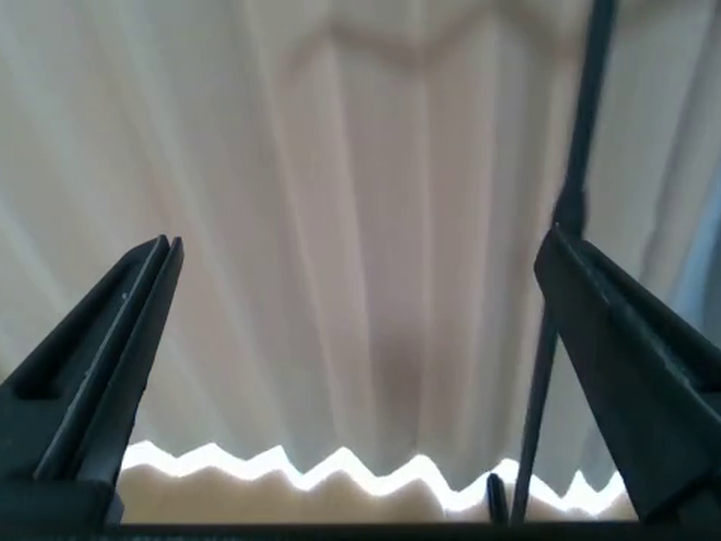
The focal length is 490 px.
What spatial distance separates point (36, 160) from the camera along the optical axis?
28.04 inches

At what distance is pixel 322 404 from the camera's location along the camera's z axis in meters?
1.073

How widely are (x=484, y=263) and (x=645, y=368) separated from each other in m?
0.631

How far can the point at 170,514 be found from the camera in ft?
3.738

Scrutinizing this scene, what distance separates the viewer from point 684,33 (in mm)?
524

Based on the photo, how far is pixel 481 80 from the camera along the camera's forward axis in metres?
0.576

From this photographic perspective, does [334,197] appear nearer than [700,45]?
No

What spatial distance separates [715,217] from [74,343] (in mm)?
741

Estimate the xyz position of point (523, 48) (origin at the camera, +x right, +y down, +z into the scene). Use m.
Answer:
(0.177, -0.244, 0.557)

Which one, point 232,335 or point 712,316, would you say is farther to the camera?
point 232,335

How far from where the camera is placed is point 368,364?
2.887 feet

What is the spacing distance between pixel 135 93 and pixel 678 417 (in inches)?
26.88

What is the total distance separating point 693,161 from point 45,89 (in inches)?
32.31

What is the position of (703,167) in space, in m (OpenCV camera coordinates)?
(0.394, -0.119, 0.599)

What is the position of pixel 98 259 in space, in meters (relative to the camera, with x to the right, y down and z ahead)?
(-0.462, -0.020, 0.832)

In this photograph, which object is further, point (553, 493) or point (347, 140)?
point (553, 493)

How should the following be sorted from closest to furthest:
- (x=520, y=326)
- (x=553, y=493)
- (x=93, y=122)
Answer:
(x=93, y=122) < (x=520, y=326) < (x=553, y=493)

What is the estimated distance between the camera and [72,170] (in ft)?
2.349

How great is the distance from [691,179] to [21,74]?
85.9cm

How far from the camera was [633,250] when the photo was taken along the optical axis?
68.8cm

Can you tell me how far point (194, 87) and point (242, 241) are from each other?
24.2 cm

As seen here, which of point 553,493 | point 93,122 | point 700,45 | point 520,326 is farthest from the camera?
point 553,493

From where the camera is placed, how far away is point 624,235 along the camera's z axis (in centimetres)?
68.2
